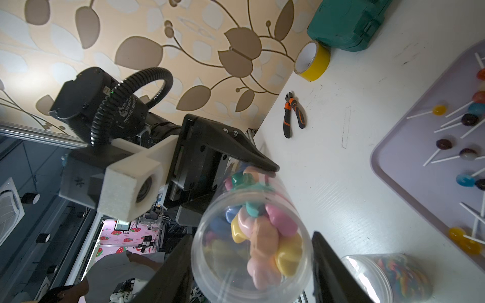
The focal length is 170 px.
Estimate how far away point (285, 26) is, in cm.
56.5
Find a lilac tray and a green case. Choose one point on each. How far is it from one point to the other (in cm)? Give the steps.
Lilac tray: pixel (428, 187), depth ~ 23.6 cm
Green case: pixel (346, 22), depth ~ 36.3 cm
Offset across the image ~ 30.5 cm
Depth offset = 36.3 - 23.6 = 12.7 cm
Distance = sqrt(offset across the image**2 + depth offset**2) = sqrt(30.5**2 + 12.7**2) = 33.0 cm
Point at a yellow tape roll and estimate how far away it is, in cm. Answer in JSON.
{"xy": [312, 61], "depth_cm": 44.2}
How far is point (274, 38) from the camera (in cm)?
57.9
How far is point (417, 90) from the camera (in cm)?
27.0
